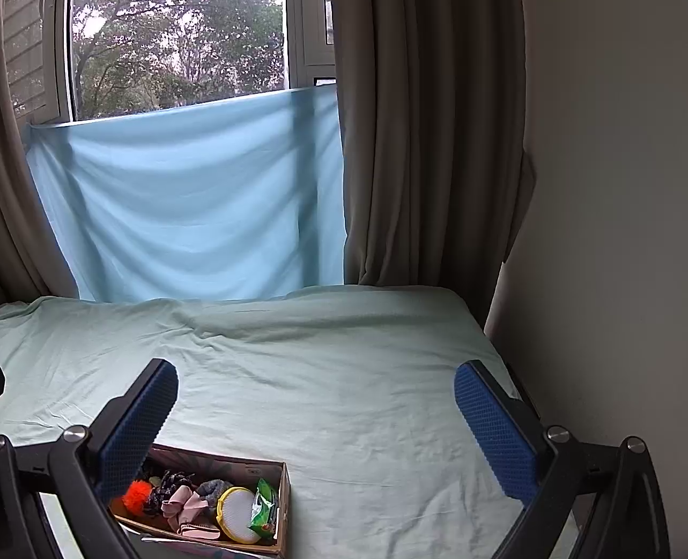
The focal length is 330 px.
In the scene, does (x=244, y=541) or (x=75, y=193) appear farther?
(x=75, y=193)

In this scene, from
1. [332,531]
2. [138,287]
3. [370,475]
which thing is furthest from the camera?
[138,287]

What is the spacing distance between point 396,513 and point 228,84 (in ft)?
3.98

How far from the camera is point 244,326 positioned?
83.9 centimetres

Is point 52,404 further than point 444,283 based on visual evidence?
No

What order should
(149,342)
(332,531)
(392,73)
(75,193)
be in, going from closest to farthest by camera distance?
(332,531)
(392,73)
(149,342)
(75,193)

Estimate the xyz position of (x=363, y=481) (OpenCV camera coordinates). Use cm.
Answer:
(4.5, 37.1, 52.5)

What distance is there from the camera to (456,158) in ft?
2.87

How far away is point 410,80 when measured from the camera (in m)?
0.71

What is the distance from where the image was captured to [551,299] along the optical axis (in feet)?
2.52

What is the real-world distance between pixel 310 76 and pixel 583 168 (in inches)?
31.62

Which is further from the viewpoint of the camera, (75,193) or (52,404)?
(75,193)

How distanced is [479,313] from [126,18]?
164.4 centimetres

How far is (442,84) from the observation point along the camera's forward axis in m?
0.73

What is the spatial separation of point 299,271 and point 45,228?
102.4 centimetres

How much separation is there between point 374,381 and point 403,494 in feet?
0.92

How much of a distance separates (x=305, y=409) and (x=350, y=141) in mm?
648

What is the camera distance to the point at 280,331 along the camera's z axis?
0.84 metres

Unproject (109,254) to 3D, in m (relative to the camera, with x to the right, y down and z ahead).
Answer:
(-0.900, -0.089, 1.033)

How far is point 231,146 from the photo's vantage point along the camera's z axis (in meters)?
0.92

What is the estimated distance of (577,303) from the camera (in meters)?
0.67

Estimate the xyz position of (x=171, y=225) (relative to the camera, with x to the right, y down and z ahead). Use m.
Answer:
(-0.595, -0.185, 1.023)

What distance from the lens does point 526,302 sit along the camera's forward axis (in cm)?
89.1
